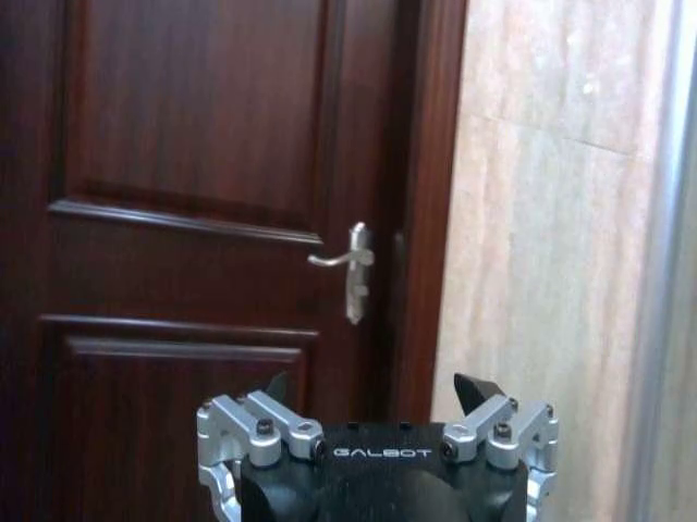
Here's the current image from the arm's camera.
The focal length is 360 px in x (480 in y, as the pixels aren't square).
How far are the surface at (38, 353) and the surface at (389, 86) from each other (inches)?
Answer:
About 27.8 in apart.
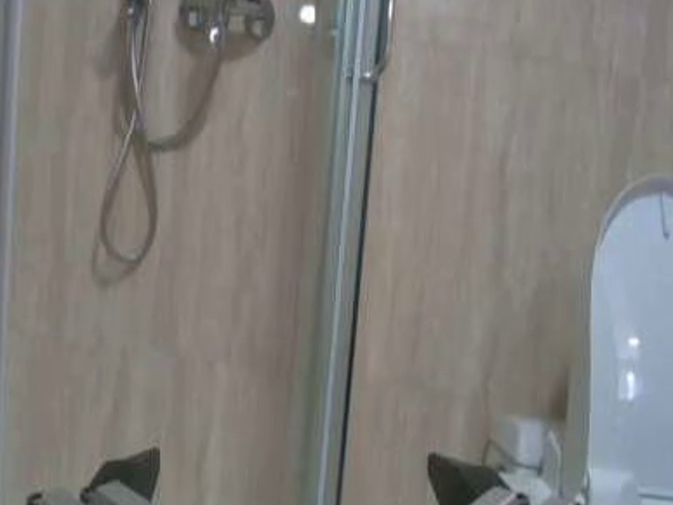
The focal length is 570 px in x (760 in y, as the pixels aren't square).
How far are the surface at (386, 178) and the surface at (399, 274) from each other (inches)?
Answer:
About 6.4 in apart.
